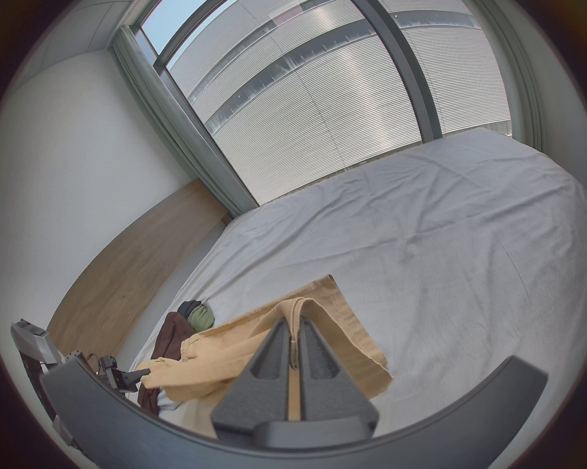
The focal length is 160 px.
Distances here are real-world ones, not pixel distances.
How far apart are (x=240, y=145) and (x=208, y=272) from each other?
90.9cm

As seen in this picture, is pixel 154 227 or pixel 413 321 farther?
pixel 154 227

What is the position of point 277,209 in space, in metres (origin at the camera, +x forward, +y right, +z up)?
(0.943, -0.091, 0.150)

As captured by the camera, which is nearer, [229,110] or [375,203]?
[375,203]

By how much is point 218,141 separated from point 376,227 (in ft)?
4.149

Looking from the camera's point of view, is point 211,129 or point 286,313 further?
point 211,129

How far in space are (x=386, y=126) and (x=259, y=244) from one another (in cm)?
100.6

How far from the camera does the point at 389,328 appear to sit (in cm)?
21.2

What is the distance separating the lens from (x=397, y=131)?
0.761 metres

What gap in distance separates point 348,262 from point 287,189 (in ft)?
3.002

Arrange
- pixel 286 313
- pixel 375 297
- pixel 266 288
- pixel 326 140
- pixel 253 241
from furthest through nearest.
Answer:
1. pixel 326 140
2. pixel 253 241
3. pixel 266 288
4. pixel 375 297
5. pixel 286 313

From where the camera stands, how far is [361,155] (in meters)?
0.905

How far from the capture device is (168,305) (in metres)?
0.744

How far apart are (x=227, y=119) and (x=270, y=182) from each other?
57.7 centimetres

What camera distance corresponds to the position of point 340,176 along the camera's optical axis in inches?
33.89

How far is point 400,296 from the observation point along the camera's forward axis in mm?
241

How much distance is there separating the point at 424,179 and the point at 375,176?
0.234 metres

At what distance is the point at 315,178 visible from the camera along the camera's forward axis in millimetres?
1071

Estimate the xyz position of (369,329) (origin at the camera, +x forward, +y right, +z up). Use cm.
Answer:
(23.1, 13.0, -16.2)

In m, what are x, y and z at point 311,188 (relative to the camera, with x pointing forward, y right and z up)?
(0.939, 0.116, 0.284)

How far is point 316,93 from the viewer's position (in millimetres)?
745

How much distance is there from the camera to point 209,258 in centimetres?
90.9

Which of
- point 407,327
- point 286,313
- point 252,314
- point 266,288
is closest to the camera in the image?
point 286,313
